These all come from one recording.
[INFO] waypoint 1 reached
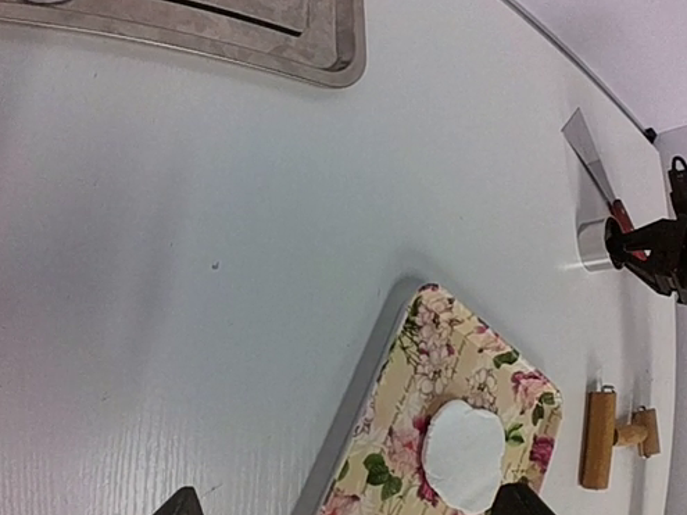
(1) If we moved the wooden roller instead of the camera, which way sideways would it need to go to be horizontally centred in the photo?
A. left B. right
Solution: A
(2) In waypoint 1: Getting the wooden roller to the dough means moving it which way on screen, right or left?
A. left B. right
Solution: A
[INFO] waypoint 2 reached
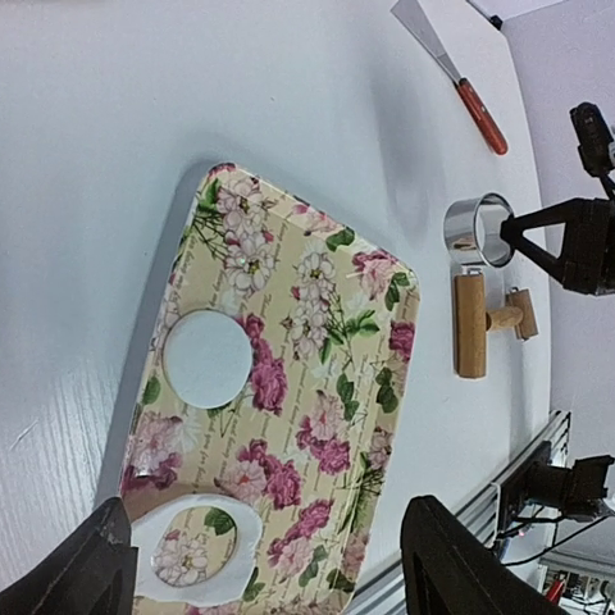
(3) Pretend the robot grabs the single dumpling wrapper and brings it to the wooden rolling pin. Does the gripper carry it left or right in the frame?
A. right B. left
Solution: A
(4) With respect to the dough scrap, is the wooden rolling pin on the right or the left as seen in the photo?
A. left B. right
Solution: B
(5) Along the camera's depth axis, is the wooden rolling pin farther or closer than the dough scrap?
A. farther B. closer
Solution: A
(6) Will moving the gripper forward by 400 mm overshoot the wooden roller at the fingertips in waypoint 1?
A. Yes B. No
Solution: A
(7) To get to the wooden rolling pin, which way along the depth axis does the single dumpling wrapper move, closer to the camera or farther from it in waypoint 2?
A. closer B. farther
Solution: B
